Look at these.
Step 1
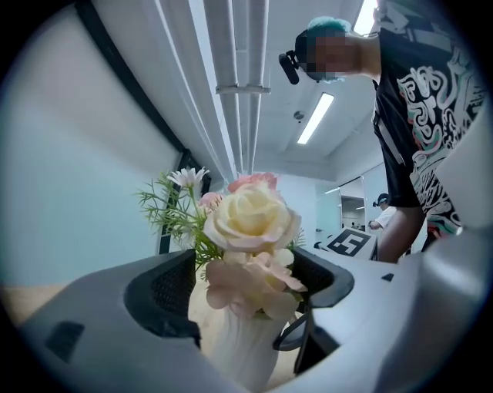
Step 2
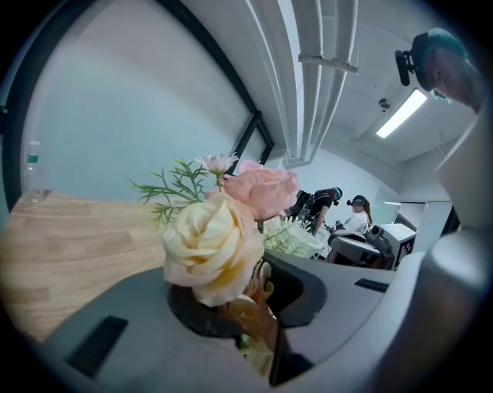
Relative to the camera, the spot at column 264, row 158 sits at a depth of 2.14 meters.
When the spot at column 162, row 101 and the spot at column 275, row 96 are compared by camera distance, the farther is the spot at column 275, row 96.
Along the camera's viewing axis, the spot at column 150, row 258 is 0.22 meters out.
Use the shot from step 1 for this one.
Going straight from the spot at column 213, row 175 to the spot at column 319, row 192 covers 3.12 meters.
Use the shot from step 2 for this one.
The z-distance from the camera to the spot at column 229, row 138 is 1.20 meters.
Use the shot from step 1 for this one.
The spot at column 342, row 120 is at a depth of 2.00 meters.
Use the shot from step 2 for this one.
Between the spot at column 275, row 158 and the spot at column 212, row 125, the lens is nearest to the spot at column 212, row 125.
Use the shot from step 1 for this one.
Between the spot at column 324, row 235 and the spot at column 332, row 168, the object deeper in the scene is the spot at column 332, row 168.
